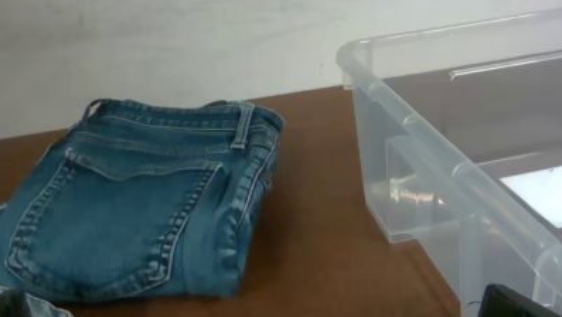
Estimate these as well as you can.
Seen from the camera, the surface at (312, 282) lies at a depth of 327 mm.
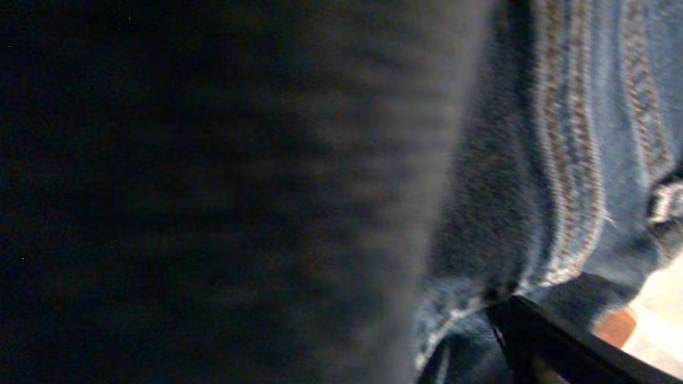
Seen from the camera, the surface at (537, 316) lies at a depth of 79 mm.
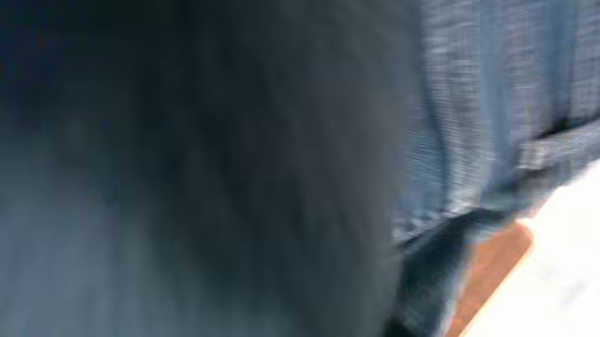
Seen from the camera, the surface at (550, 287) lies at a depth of 228 mm.
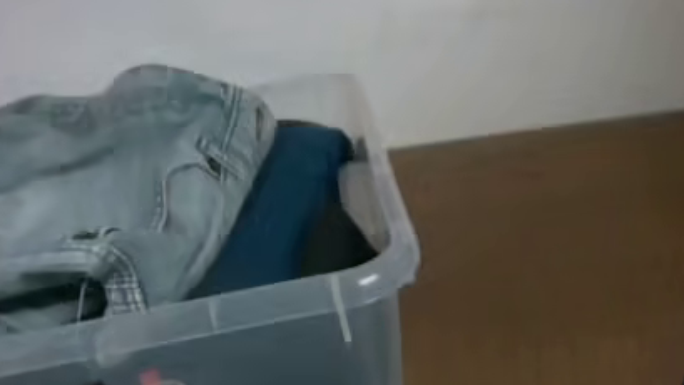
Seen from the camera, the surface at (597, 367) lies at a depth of 297 mm.
